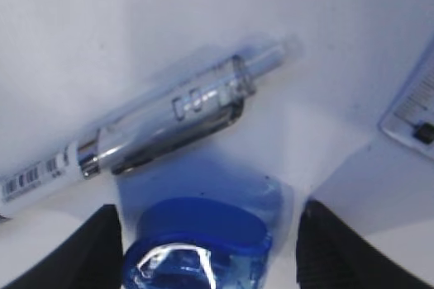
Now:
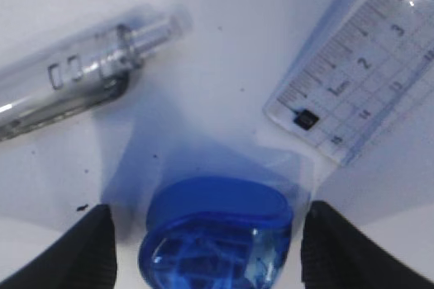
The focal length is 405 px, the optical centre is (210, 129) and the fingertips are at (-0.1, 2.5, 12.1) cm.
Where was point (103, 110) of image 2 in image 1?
[222, 134]
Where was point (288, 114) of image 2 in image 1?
[407, 128]
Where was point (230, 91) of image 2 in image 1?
[341, 109]
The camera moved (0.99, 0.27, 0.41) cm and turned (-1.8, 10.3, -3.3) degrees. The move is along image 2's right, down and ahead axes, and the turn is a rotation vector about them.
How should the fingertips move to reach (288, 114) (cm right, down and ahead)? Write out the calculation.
Match in image 1: (407, 128)
Lens distortion: small
Without the rotation = (407, 128) rotated by (1.8, -10.3, 3.3) degrees = (324, 124)
Shift in x = 324 − 288 = 36 px
Pixels from centre = 324 − 210 = 114 px
Depth = (focal length × move right − pixels from centre × move ahead) / shift = (405 × 0.99 − 114 × 0.41) / 36 = (400.95 − 46.74) / 36 = 354.21 / 36 = 9.8 cm
Right of the camera = (x − centre x) × depth / focal length = (288 − 210) × 9.8 / 405 = 1.9 cm
Down from the camera = (y − centre y) × depth / focal length = (114 − 129) × 9.8 / 405 = -0.4 cm
Offset = (right, down, depth) − fingertips = (1.9, -0.4, 9.8) − (-0.1, 2.5, 12.1) = (2.0, -2.9, -2.3) cm
Between the fingers? no
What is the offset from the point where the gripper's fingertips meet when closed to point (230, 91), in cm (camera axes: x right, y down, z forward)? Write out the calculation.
Match in image 1: (341, 109)
Lens distortion: small
Without the rotation = (341, 109) rotated by (1.8, -10.3, 3.3) degrees = (266, 103)
Shift in x = 266 − 230 = 36 px
Pixels from centre = 266 − 210 = 56 px
Depth = (focal length × move right − pixels from centre × move ahead) / shift = (405 × 0.99 − 56 × 0.41) / 36 = (400.95 − 22.96) / 36 = 377.99 / 36 = 10.5 cm
Right of the camera = (x − centre x) × depth / focal length = (230 − 210) × 10.5 / 405 = 0.5 cm
Down from the camera = (y − centre y) × depth / focal length = (91 − 129) × 10.5 / 405 = -1.0 cm
Offset = (right, down, depth) − fingertips = (0.5, -1.0, 10.5) − (-0.1, 2.5, 12.1) = (0.6, -3.5, -1.6) cm
Between the fingers? no
